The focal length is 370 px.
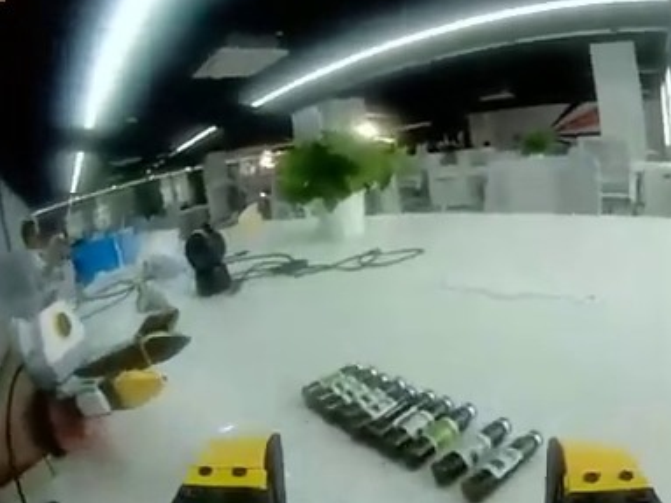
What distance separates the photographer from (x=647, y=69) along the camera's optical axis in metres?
3.19

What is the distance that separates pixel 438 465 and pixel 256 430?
6.75 inches

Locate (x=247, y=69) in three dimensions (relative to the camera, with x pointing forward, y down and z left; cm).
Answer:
(428.6, -229.4, 123.6)

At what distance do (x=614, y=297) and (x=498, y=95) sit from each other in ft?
17.20

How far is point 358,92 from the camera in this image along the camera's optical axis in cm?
533.2

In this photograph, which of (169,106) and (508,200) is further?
(169,106)

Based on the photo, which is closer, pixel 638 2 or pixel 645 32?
pixel 638 2

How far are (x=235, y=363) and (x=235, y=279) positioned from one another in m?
0.43

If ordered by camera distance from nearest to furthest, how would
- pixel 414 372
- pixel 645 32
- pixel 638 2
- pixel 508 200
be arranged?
pixel 414 372
pixel 508 200
pixel 638 2
pixel 645 32

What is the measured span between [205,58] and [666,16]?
553.2 cm

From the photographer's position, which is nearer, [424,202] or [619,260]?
[619,260]

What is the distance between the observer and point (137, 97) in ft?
14.27

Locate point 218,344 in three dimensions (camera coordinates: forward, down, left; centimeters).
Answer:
(51.6, 13.1, 17.7)

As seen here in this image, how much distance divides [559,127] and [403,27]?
2.60 metres

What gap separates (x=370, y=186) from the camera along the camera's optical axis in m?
1.04

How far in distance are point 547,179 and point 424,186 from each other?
388.2 centimetres

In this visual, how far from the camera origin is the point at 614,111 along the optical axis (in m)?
3.47

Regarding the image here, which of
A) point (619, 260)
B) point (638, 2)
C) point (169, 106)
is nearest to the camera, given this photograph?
point (619, 260)

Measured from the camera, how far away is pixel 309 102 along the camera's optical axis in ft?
18.03

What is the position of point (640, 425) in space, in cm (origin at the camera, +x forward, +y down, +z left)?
(18.0, 13.0, -21.4)

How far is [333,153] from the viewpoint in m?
0.98

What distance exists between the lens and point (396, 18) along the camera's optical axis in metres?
3.54

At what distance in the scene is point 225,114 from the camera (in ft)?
18.21
